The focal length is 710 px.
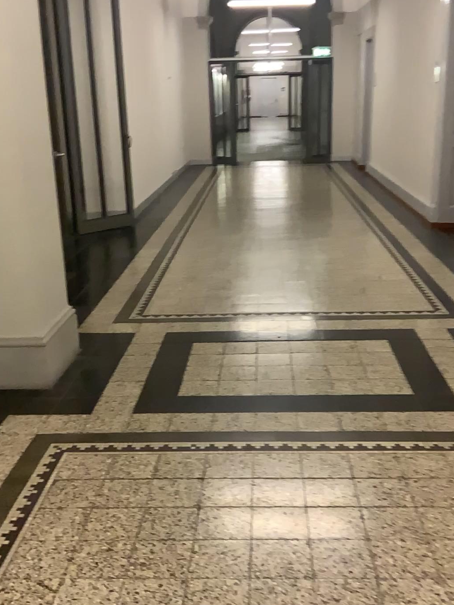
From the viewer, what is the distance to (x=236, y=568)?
2301mm

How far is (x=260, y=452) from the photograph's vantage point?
306cm

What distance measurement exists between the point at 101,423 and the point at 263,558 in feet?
4.20

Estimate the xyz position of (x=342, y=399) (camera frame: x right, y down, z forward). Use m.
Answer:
(0.58, 0.49, 3.53)

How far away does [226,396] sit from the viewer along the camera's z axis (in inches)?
142

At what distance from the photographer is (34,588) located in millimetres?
2239

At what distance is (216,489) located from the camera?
9.13ft

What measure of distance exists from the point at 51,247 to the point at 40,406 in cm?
94

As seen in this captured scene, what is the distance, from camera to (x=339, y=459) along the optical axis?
117 inches

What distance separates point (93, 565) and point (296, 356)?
6.64 ft

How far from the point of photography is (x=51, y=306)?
407 centimetres

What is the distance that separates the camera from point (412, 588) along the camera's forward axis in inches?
85.9

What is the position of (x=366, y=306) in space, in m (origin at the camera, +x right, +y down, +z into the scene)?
(0.96, 0.03, 4.90)

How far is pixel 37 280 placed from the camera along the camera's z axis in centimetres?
388

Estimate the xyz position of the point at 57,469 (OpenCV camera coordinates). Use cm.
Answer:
(-70, 69, 296)
